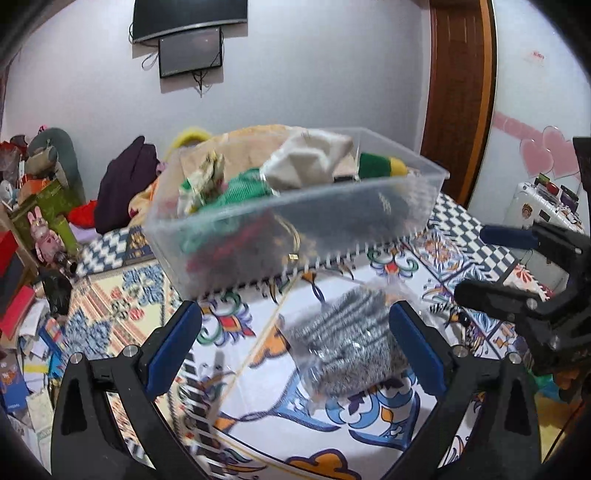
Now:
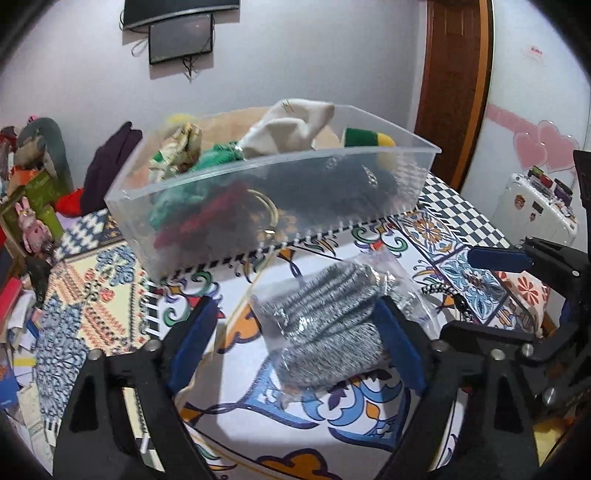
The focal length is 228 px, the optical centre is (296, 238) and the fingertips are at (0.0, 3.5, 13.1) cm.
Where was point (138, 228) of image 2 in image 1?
[172, 255]
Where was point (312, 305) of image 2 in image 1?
[335, 326]
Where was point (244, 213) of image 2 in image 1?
[268, 237]
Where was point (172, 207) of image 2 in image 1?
[205, 237]
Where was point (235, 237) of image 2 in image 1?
[259, 259]
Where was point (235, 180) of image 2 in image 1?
[264, 211]
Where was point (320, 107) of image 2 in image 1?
[340, 141]
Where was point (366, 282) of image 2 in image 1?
[381, 303]
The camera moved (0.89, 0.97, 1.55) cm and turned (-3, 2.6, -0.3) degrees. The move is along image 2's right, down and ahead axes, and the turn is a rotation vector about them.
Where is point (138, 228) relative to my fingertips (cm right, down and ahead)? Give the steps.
In image 1: (172, 255)
Lens distortion: too large to triangulate
Depth by eye ≈ 11.1 cm
Right of the camera ≈ -9.3 cm
Down from the camera ≈ -0.6 cm
Offset = (right, down, depth) - fingertips = (-9.3, -0.6, 11.1) - (0.0, 3.5, 13.1) = (-9.3, -4.1, -2.0) cm
If I closed now, would that point be between the fingertips? no
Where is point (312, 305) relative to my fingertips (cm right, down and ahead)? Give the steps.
In image 1: (335, 326)
Lens distortion: too large to triangulate
Depth by eye ≈ 11.1 cm
Right of the camera = (x - centre x) × depth / focal length = (312 - 296) × 11.1 / 228 = 0.8 cm
Down from the camera = (y - centre y) × depth / focal length = (305 - 238) × 11.1 / 228 = 3.3 cm
Offset = (right, down, depth) - fingertips = (0.8, 3.3, 11.1) - (0.0, 3.5, 13.1) = (0.8, -0.2, -2.0) cm
If I closed now, would that point be between the fingertips? yes
